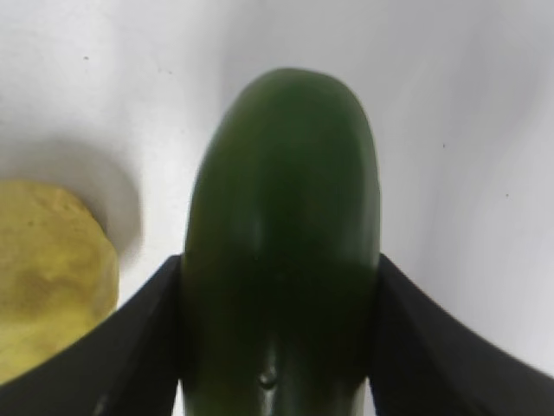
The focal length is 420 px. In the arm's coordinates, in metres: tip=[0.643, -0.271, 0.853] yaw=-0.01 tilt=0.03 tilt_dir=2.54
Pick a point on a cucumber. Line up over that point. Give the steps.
Cucumber: at (281, 253)
Spot straight below the gripper: (274, 281)
Error right in the image ~ 0.001 m
Error up in the image ~ 0.027 m
Image right, in the arm's axes = (cos(yaw), sin(yaw)) = (cos(-0.01), sin(-0.01)) = (1.000, -0.010)
Image up, in the arm's axes = (-sin(yaw), cos(yaw)) = (0.010, 1.000)
Move = error right * image right + error up * image up = 0.001 * (1.000, -0.010) + 0.027 * (0.010, 1.000) = (0.001, 0.027) m
Goal = tip + move = (0.643, -0.271) + (0.001, 0.027) = (0.644, -0.244) m
Distance to move = sqrt(0.001**2 + 0.027**2) = 0.027 m
Lined up already (within 0.02 m)? 0.027 >= 0.02, so no
